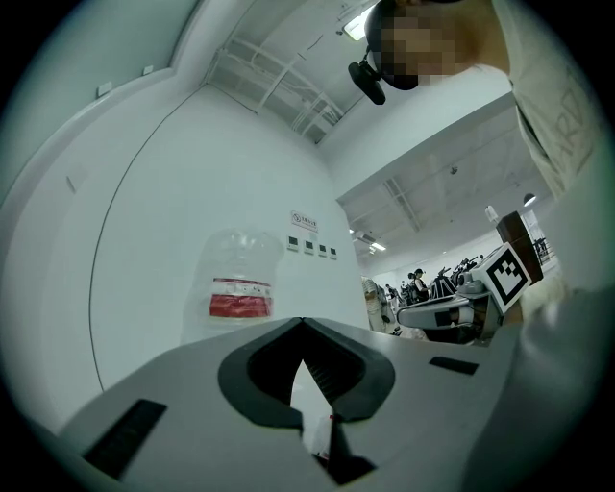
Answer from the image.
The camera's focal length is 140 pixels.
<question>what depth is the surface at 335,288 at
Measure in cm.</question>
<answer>It's about 105 centimetres away.</answer>
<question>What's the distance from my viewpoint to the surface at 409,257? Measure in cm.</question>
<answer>The depth is 504 centimetres.</answer>
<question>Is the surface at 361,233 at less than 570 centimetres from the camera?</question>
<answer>yes</answer>
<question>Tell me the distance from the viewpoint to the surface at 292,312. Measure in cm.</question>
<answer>Roughly 73 centimetres from the viewpoint.</answer>
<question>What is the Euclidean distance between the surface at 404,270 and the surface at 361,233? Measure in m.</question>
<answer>Close to 2.83 metres.</answer>
